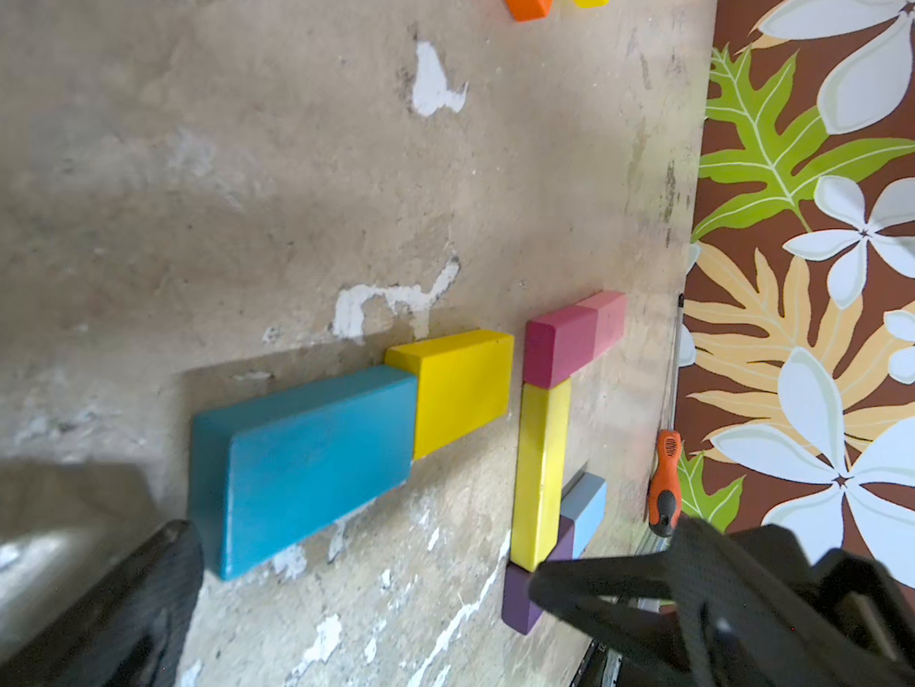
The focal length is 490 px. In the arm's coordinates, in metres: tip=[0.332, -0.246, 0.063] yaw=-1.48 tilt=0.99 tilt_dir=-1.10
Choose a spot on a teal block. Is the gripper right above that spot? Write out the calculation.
Teal block: pixel (300, 454)
Where the gripper would land: (319, 486)
Offset right in the image ~ -0.005 m
Offset up in the image ~ 0.011 m
Image right, in the arm's axes = (cos(yaw), sin(yaw)) = (cos(-1.48), sin(-1.48)) = (0.091, -0.996)
Image up, in the arm's axes = (-sin(yaw), cos(yaw)) = (0.996, 0.091)
Move = offset right * image right + offset up * image up = -0.005 * (0.091, -0.996) + 0.011 * (0.996, 0.091) = (0.011, 0.006) m
Goal = tip + move = (0.332, -0.246) + (0.011, 0.006) = (0.343, -0.240) m
Distance to move = sqrt(0.011**2 + 0.006**2) = 0.013 m
Lined up (within 0.02 m)? 0.013 < 0.02, so yes
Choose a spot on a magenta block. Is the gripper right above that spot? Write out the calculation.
Magenta block: pixel (561, 336)
Where the gripper would land: (319, 486)
Offset right in the image ~ 0.146 m
Offset up in the image ~ 0.001 m
Image right, in the arm's axes = (cos(yaw), sin(yaw)) = (cos(-1.48), sin(-1.48)) = (0.091, -0.996)
Image up, in the arm's axes = (-sin(yaw), cos(yaw)) = (0.996, 0.091)
Move = offset right * image right + offset up * image up = 0.146 * (0.091, -0.996) + 0.001 * (0.996, 0.091) = (0.014, -0.145) m
Goal = tip + move = (0.332, -0.246) + (0.014, -0.145) = (0.346, -0.391) m
Distance to move = sqrt(0.014**2 + (-0.145)**2) = 0.146 m
Lined up (within 0.02 m)? 0.146 >= 0.02, so no
